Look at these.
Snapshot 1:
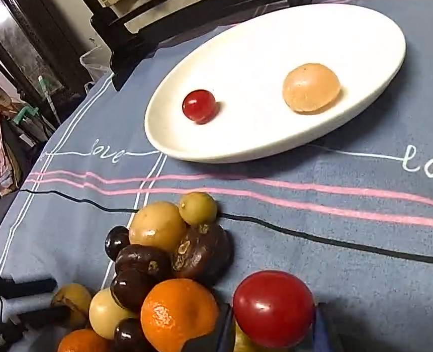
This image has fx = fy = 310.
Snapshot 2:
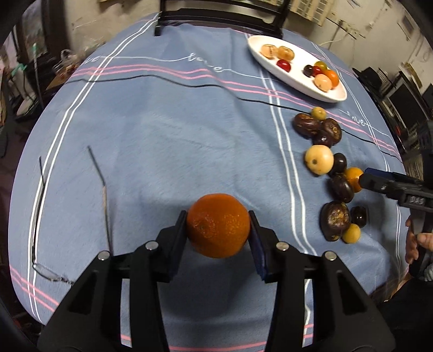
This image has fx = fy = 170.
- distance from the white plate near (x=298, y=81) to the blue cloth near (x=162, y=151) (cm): 23.6
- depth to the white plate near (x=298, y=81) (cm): 22.1
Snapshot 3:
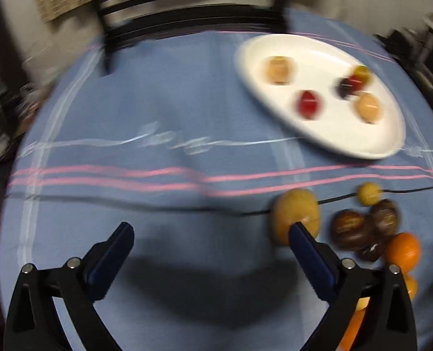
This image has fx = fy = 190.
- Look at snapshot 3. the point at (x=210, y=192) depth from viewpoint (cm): 16.6
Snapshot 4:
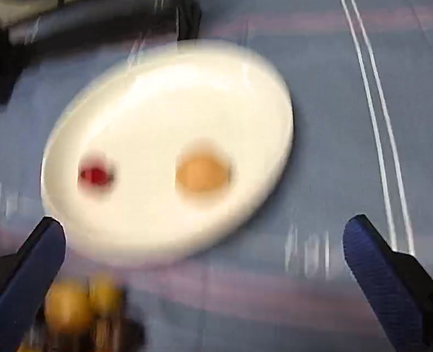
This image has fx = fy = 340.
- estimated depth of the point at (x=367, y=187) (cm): 25.7
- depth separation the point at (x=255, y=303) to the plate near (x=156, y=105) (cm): 13.9
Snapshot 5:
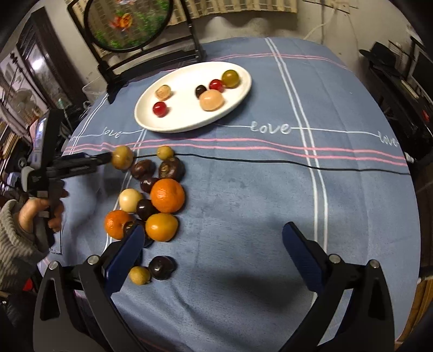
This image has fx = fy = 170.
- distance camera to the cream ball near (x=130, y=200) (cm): 21.8
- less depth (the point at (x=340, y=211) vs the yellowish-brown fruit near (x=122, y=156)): point at (x=340, y=211)
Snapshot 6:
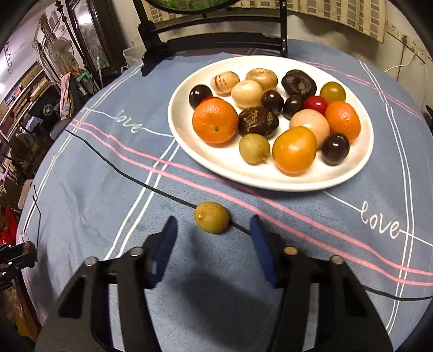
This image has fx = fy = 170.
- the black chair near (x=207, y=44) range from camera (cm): 30.5
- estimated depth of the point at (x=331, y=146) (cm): 12.1
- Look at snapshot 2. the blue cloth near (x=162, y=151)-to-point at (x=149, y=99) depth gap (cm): 2.5
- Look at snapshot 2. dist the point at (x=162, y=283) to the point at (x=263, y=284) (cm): 9.2
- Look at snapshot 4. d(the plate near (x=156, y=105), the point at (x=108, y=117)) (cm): 5.9
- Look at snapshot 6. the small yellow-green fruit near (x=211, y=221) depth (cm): 12.1
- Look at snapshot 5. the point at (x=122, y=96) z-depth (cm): 45.0
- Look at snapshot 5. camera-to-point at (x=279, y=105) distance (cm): 26.8
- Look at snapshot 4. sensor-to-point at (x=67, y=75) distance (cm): 47.4
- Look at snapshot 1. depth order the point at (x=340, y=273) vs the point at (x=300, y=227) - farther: point at (x=300, y=227)
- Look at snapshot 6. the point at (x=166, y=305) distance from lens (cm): 10.9
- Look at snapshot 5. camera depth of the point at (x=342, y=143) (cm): 20.1
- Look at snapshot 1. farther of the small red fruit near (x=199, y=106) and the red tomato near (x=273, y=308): small red fruit
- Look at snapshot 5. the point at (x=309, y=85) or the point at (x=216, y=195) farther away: point at (x=309, y=85)
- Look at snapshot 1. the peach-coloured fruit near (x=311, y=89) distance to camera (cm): 21.9
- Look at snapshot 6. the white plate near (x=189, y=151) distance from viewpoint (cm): 13.8
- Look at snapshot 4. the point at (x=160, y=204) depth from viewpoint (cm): 30.0
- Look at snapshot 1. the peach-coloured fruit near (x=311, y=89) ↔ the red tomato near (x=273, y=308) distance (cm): 17.2
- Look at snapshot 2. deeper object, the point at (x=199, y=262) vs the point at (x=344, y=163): point at (x=344, y=163)
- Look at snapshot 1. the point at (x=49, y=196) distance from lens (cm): 41.0
